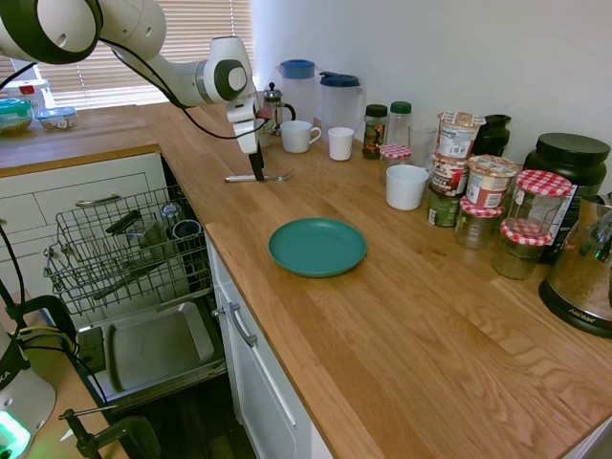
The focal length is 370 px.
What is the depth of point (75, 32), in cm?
44.1
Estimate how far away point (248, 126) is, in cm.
87.4
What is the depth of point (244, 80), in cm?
83.5
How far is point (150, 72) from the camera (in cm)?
74.4
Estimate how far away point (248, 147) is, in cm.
89.3
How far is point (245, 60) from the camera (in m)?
0.858
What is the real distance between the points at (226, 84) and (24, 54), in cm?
38.5
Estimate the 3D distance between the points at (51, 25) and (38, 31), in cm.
1.5
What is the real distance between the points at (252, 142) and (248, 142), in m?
0.011
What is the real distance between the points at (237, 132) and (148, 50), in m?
0.287
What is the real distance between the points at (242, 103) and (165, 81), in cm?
17.7
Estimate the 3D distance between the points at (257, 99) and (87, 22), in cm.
49.2
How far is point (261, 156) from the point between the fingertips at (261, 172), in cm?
5.1
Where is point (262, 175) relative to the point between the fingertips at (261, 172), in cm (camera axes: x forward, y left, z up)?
-4.9, -0.8, -1.5
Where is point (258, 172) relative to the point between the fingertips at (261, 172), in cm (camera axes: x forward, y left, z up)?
-5.6, 0.1, -0.9
